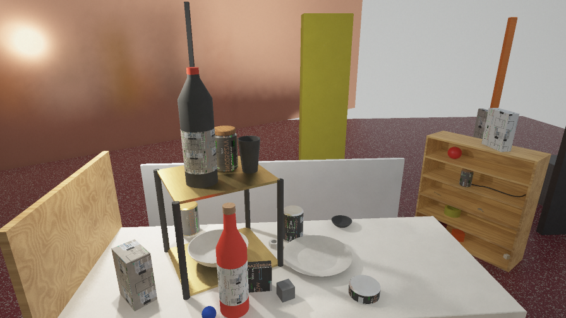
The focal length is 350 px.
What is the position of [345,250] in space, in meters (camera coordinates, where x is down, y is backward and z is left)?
(0.298, -1.129, -0.205)

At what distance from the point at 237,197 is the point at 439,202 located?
5.205ft

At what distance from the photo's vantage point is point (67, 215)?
36.86 inches

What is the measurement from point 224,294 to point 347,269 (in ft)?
1.310

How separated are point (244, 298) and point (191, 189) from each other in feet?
1.028

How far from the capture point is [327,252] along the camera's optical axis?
114.1 cm

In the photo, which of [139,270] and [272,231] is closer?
[139,270]

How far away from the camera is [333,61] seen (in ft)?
7.099

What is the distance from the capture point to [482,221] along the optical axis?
227.0 cm

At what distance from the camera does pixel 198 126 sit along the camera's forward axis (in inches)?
34.44

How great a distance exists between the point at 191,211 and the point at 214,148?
0.378 metres

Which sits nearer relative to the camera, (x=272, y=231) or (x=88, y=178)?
(x=88, y=178)

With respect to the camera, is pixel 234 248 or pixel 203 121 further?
pixel 203 121

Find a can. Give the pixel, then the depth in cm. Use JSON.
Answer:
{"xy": [364, 289], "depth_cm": 92.9}

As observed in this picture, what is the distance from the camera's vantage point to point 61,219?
35.79 inches

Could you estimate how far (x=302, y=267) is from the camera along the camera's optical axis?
105.8cm

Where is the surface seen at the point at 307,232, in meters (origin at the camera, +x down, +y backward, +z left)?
(0.268, -1.262, -0.091)

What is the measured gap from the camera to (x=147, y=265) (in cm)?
89.5

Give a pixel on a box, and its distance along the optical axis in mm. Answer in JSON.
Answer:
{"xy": [134, 274], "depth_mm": 874}
